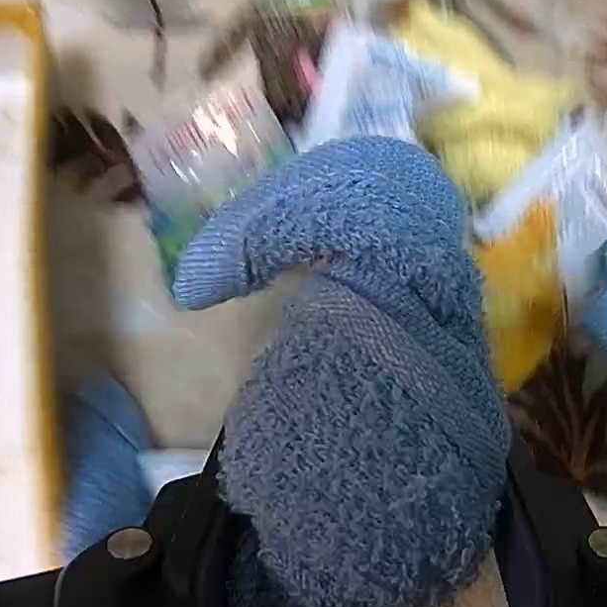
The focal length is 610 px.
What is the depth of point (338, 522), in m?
0.081
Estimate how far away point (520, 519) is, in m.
0.085
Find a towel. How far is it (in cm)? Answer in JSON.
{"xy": [368, 428], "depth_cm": 8.6}
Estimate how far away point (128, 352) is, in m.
0.202
